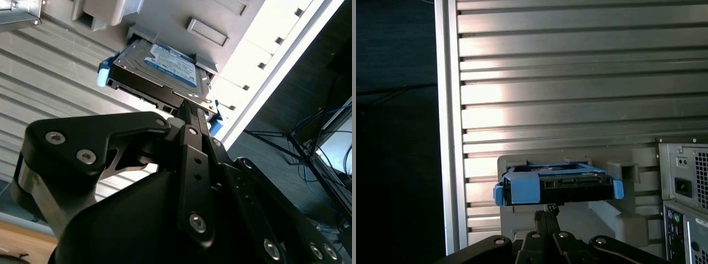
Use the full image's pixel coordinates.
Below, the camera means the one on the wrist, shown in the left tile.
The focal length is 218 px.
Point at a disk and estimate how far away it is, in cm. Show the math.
Pixel: (165, 66)
Edges: (117, 57), (208, 92)
Apparent size = √((208 − 117)² + (92 − 57)²) = 97 px
Actual size ≈ 9.6 cm
Distance from the camera = focal length × actual size / apparent size = 218 × 9.6 / 97 = 21.6 cm
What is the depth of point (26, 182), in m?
0.078
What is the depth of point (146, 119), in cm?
11.0
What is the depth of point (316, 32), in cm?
29.7
